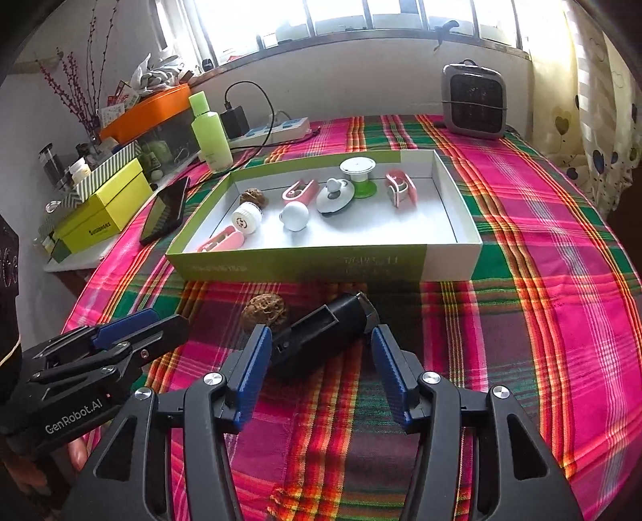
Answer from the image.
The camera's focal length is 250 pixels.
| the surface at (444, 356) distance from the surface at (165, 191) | 467 mm |
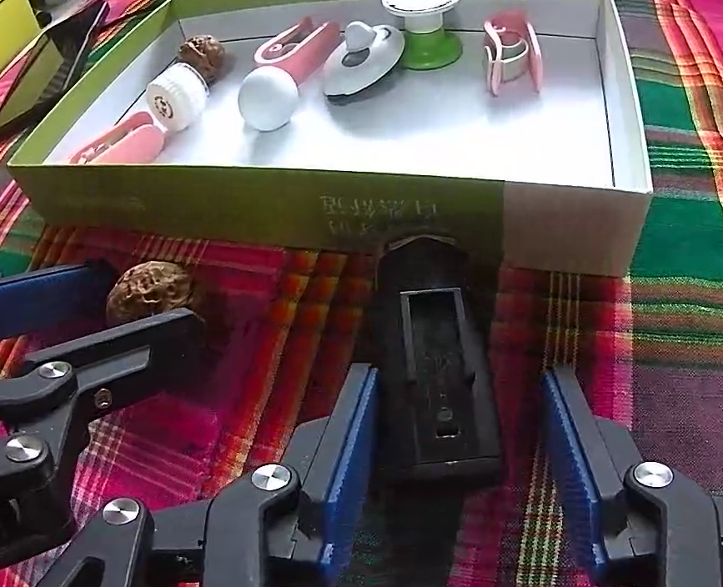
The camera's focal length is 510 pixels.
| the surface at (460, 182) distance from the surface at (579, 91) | 106 mm |
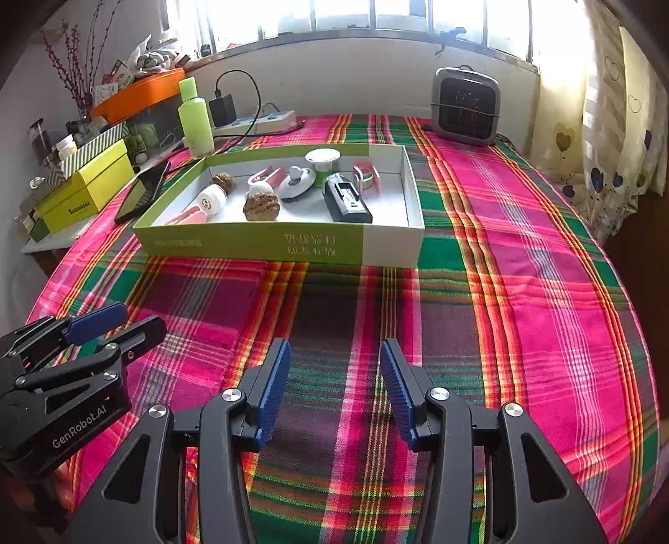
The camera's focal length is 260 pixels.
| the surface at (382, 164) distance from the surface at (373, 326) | 189 mm |
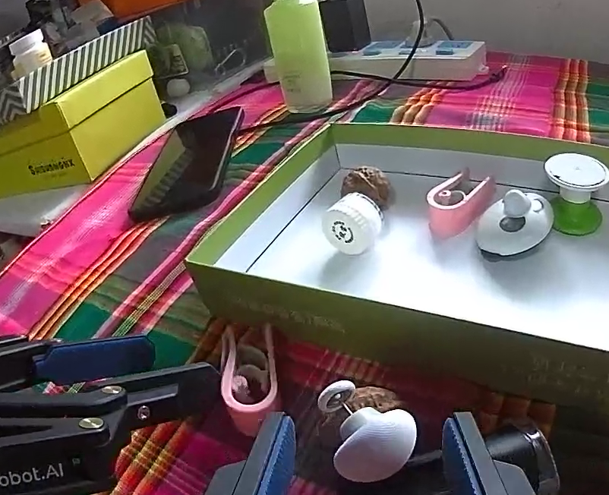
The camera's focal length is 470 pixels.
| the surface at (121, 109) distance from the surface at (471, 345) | 463 mm |
